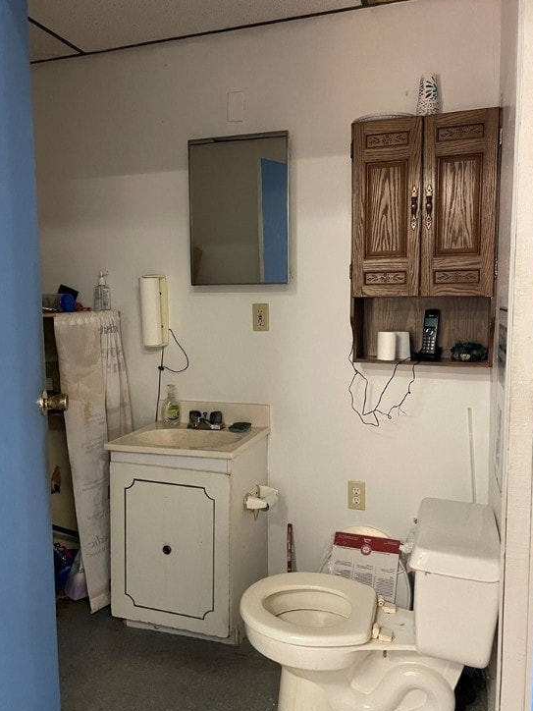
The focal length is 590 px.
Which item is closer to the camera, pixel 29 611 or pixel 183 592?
pixel 29 611

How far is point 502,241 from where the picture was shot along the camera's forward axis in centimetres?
184

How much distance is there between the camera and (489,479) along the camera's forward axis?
2.17m

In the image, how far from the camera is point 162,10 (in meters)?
2.21

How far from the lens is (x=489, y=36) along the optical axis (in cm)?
209

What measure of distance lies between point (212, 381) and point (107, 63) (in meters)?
1.50

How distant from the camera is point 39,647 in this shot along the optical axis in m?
1.50

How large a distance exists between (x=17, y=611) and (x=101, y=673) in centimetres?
89

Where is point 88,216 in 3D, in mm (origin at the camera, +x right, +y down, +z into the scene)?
(-837, -654, 2765)

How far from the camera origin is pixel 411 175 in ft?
6.82

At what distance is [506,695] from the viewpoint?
4.18 feet

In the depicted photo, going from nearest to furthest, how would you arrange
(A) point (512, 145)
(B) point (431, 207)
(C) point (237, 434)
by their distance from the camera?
(A) point (512, 145) → (B) point (431, 207) → (C) point (237, 434)

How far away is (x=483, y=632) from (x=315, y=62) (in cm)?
207

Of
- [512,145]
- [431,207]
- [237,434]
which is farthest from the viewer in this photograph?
[237,434]

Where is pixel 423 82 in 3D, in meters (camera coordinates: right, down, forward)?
(0.57, -0.98, 2.12)

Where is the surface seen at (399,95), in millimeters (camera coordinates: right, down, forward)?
(503, -978, 2215)

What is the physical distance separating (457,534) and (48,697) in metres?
1.18

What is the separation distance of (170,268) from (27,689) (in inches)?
67.2

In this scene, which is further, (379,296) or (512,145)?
(379,296)

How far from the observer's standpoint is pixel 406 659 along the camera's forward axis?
1.77 m

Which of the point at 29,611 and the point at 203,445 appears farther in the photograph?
the point at 203,445

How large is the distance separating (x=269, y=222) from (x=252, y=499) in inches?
43.7

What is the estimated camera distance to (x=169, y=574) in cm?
230
